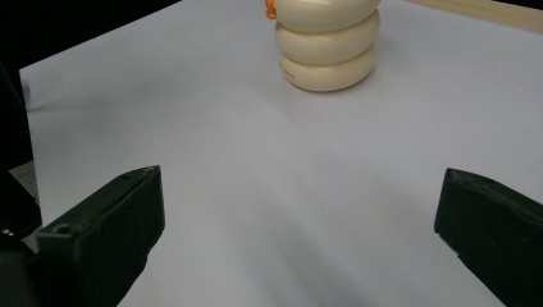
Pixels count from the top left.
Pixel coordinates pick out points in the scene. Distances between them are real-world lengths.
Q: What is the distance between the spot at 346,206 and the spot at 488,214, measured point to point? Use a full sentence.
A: The estimated distance from the spot at 488,214 to the spot at 346,206 is 14 centimetres.
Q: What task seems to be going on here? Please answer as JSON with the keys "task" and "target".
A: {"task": "reaching towards an object, possibly to grasp it", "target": "cream-coloured object"}
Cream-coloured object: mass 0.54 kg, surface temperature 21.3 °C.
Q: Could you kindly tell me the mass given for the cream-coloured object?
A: The mass given for the cream-coloured object is 0.54 kg.
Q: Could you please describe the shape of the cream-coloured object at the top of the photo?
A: Round, with stacked bulging rings
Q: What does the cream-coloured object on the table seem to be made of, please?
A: It seems to be made of smooth, hard plastic.
